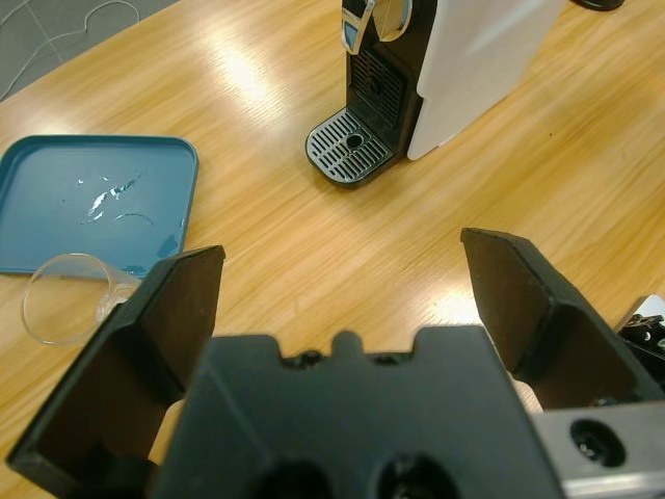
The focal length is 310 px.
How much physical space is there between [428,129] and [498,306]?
0.27m

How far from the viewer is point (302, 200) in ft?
1.15

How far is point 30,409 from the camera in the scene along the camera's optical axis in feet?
0.94

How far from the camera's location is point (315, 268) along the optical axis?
12.85 inches

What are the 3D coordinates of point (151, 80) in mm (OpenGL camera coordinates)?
(-244, 245, -396)

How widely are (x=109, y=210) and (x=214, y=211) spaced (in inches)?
4.58

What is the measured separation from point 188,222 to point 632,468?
1.223ft

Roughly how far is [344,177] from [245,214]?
0.12 metres

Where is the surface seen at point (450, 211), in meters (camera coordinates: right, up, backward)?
(0.125, 0.065, -0.346)

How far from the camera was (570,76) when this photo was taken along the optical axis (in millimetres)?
403

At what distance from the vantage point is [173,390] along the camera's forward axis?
8.5 cm

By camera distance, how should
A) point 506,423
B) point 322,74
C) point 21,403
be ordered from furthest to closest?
point 322,74
point 21,403
point 506,423

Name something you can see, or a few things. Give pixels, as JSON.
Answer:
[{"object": "clear glass tumbler", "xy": [64, 303]}]

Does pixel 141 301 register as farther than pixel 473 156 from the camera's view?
No

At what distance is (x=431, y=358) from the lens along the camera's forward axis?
0.05 metres

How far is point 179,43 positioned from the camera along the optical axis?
415 millimetres

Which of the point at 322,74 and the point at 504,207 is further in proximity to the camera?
the point at 322,74

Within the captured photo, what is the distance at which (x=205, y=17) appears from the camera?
429 millimetres
